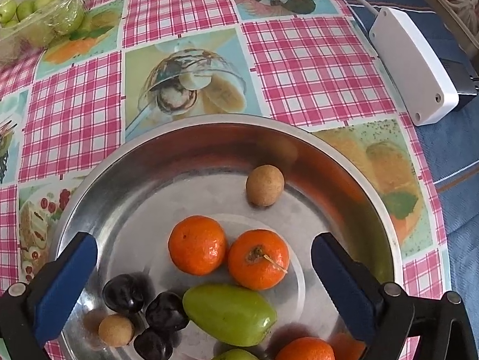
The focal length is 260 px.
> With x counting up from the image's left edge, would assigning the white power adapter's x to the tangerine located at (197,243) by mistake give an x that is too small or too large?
too large
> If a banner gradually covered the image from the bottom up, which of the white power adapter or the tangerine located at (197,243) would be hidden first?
the tangerine
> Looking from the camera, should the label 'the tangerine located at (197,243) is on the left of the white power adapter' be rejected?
no
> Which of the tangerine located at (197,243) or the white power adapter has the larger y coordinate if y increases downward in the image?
the tangerine
